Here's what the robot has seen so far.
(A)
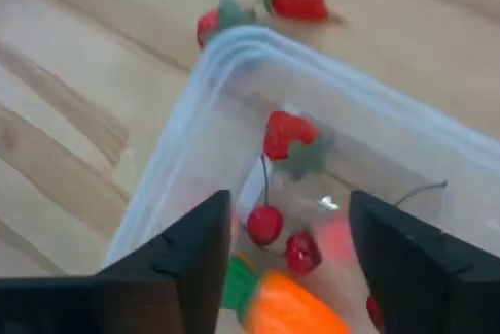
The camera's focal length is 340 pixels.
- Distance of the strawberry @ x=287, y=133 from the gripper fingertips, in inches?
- 3 in
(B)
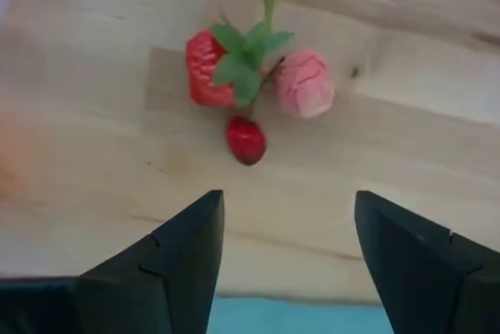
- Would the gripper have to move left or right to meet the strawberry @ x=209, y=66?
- Left
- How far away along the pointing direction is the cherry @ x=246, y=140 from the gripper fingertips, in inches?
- 2 in
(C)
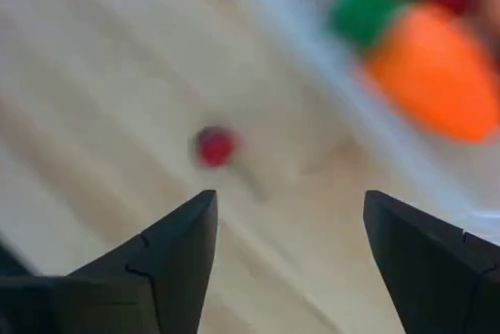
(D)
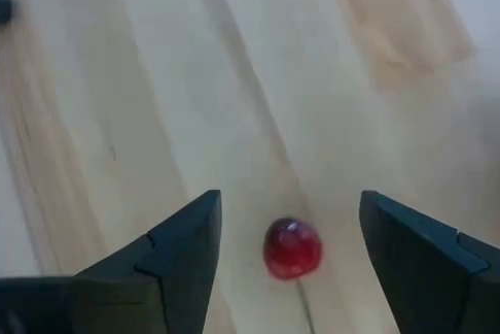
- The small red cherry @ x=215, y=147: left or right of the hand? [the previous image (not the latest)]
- Left
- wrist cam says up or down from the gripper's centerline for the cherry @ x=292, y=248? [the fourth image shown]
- Down
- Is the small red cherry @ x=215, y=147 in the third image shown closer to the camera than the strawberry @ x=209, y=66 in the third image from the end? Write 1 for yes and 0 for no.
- 0
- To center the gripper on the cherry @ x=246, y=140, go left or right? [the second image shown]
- Left
